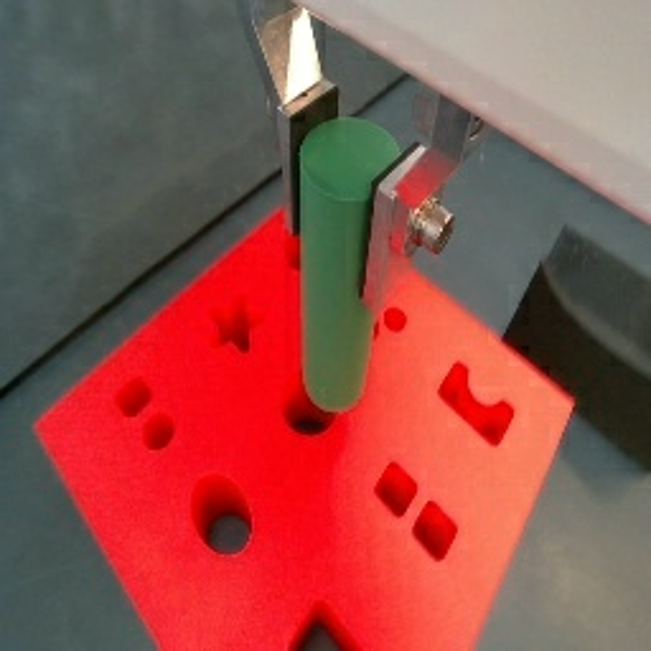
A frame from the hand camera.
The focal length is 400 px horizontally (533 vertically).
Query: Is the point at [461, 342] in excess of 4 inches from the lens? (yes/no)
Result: Yes
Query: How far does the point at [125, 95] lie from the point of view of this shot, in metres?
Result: About 0.326 metres
